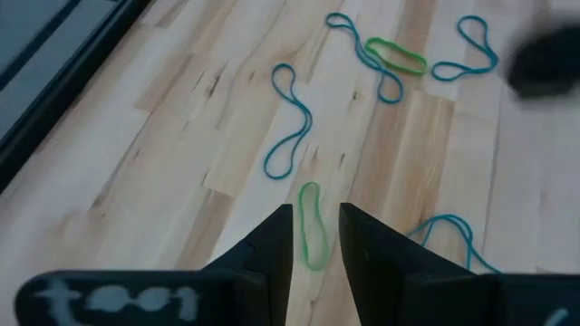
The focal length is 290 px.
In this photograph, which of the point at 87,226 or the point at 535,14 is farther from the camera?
the point at 535,14

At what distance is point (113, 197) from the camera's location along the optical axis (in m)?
0.28

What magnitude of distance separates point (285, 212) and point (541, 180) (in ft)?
0.96

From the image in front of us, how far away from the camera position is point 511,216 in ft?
0.85

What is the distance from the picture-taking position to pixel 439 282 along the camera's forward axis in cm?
4.9

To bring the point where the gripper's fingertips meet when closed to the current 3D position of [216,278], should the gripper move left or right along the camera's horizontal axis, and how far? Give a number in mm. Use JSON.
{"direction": "left", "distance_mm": 19}

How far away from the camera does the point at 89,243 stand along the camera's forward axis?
267mm

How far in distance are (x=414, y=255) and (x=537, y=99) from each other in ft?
0.38

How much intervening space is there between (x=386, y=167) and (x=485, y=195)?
0.301 feet

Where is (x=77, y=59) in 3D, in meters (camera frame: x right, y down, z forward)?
(-0.249, -0.124, 0.337)

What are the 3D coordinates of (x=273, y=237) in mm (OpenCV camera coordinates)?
(-5, 19, 77)

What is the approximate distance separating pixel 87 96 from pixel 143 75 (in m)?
0.07

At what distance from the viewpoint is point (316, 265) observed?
25.0cm

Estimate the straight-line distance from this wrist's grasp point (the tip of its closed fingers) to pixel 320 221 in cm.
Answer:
15.9

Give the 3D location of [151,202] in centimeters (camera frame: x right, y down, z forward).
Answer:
(-13.4, 3.5, 28.0)

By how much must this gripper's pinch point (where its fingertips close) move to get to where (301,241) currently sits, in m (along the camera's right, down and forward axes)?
(-0.002, 0.047, 0.149)

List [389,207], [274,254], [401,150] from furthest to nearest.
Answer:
[401,150], [389,207], [274,254]

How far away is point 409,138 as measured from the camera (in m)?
0.29

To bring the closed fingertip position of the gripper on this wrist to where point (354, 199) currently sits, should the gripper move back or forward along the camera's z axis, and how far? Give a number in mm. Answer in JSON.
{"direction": "forward", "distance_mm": 162}

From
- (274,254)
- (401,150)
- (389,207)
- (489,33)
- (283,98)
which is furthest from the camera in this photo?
(489,33)

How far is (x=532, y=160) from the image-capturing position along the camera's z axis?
0.28 meters

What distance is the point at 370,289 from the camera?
77 mm

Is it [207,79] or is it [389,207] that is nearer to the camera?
[389,207]

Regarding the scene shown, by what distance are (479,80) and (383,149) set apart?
0.14 metres

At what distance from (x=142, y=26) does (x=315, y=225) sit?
33.3 centimetres

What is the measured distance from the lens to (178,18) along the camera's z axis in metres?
0.38

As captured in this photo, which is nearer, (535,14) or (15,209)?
(15,209)
